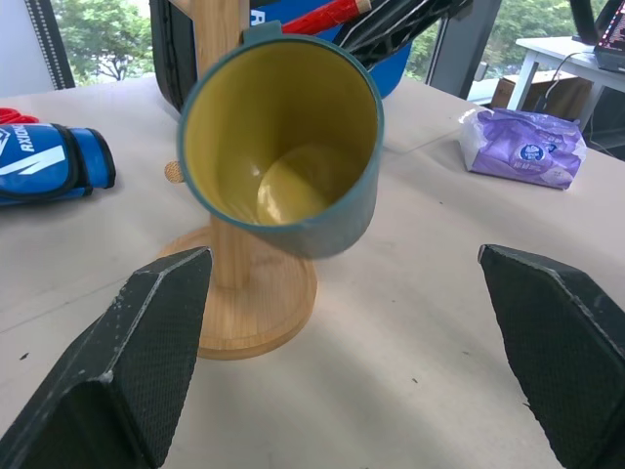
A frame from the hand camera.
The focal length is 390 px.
Between the purple tissue pack seen at (522, 147) and the point at (561, 304), the nearer to the camera turns out to be the point at (561, 304).
Of the point at (403, 251) and the point at (430, 326), the one farther from the camera is the point at (403, 251).
From where the picture was taken, the point at (479, 209) is about 393 millimetres away.
Measured point to point, the purple tissue pack seen at (522, 147) and the point at (97, 168) are 434 millimetres apart.
The point at (430, 326) and the point at (403, 251) sit about 79 millimetres from each other.
Ranking the point at (97, 168) and the point at (420, 192) by depth, the farther comes out as the point at (420, 192).
Along the camera's viewing axis, the point at (105, 192) is 359 millimetres out.
The 3D distance between the point at (105, 192) and the point at (561, 304) comes to 380 millimetres.
